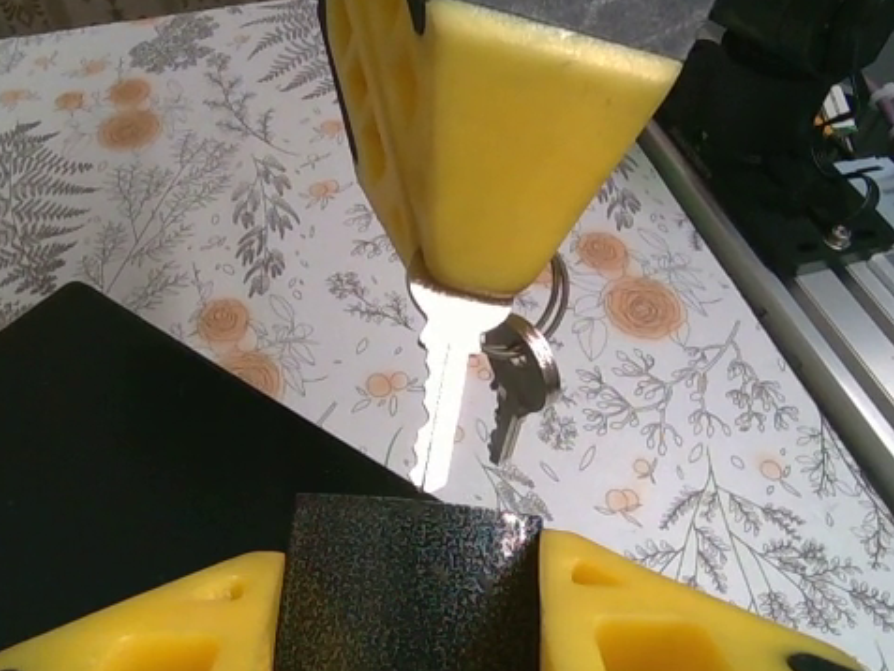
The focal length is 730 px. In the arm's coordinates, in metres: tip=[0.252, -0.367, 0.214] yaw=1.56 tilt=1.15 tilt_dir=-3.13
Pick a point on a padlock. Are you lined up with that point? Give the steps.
Padlock: at (409, 613)
Going straight down, the gripper lands at: (400, 581)
Gap right in the picture: about 0.001 m
Gap up in the picture: about -0.006 m
Picture right, in the arm's axes = (cos(yaw), sin(yaw)) = (cos(1.56), sin(1.56)) = (0.011, 1.000)
Picture up, in the arm's axes = (-sin(yaw), cos(yaw)) = (-1.000, 0.011)
Move = gap right * picture right + gap up * picture up = 0.001 * (0.011, 1.000) + (-0.006) * (-1.000, 0.011) = (0.006, 0.001) m
Target = tip + move = (0.252, -0.367) + (0.006, 0.001) = (0.258, -0.366) m
Length of the move = sqrt(0.006^2 + 0.001^2) = 0.006 m
Lined up (within 0.02 m)? 0.006 < 0.02, so yes
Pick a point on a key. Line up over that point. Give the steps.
Key: at (435, 398)
Going straight down, the gripper lands at: (400, 581)
Gap right in the picture: about 0.006 m
Gap up in the picture: about 0.021 m
Picture right, in the arm's axes = (cos(yaw), sin(yaw)) = (cos(1.56), sin(1.56)) = (0.011, 1.000)
Picture up, in the arm's axes = (-sin(yaw), cos(yaw)) = (-1.000, 0.011)
Move = gap right * picture right + gap up * picture up = 0.006 * (0.011, 1.000) + 0.021 * (-1.000, 0.011) = (-0.021, 0.006) m
Target = tip + move = (0.252, -0.367) + (-0.021, 0.006) = (0.231, -0.361) m
Length of the move = sqrt((-0.021)^2 + 0.006^2) = 0.022 m
Lined up to begin with (within 0.02 m)? 0.022 >= 0.02, so no
